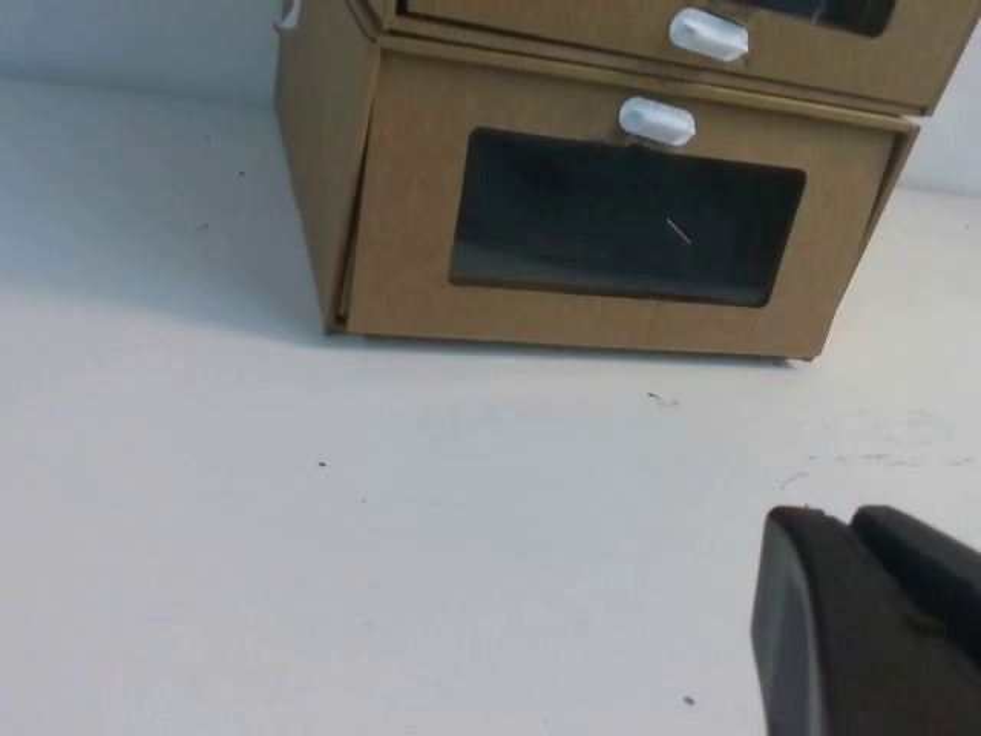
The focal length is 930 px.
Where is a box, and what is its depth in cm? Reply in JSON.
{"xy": [482, 203], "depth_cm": 40.9}
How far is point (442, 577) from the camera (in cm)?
30.8
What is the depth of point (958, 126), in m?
0.860
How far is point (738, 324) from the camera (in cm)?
47.7
